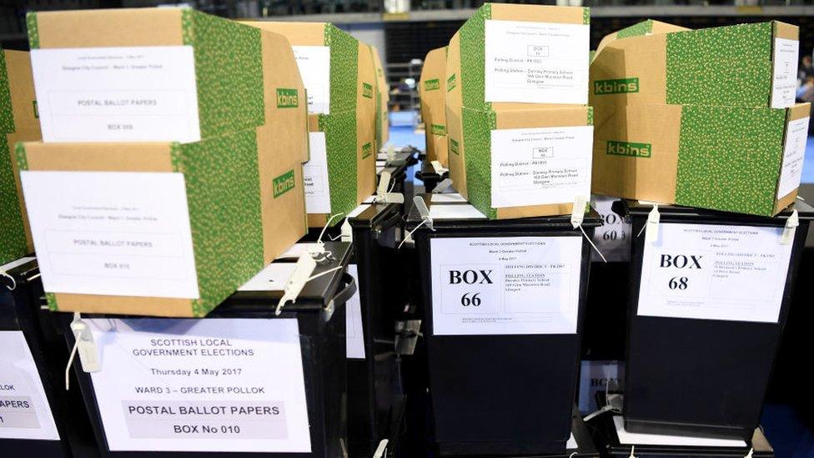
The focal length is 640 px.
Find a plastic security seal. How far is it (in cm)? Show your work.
Pixel: (82, 349)
Endpoints: (69, 387), (78, 312)
Apparent size = sqrt((78 - 69)^2 + (387 - 312)^2) = 76 px
True size: about 10.0 cm
Distance = focal length * true size / apparent size = 640 * 10.0 / 76 = 84.2 cm
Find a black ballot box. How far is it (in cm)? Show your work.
Pixel: (225, 372)
Endpoints: (85, 400), (343, 349)
Apparent size = sqrt((343 - 85)^2 + (400 - 349)^2) = 263 px
True size: about 36.3 cm
Distance = focal length * true size / apparent size = 640 * 36.3 / 263 = 88.3 cm
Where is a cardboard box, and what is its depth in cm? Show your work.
Pixel: (159, 220)
Endpoints: (32, 233), (302, 205)
Apparent size = sqrt((302 - 32)^2 + (233 - 205)^2) = 271 px
True size: about 32.3 cm
Distance = focal length * true size / apparent size = 640 * 32.3 / 271 = 76.3 cm
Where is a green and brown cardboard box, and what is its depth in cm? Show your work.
Pixel: (217, 204)
Endpoints: (32, 219), (302, 204)
Apparent size = sqrt((302 - 32)^2 + (219 - 204)^2) = 270 px
True size: about 33.5 cm
Distance = focal length * true size / apparent size = 640 * 33.5 / 270 = 79.4 cm
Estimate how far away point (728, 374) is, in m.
1.22
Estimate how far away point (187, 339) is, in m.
0.85
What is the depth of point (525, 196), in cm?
107.8
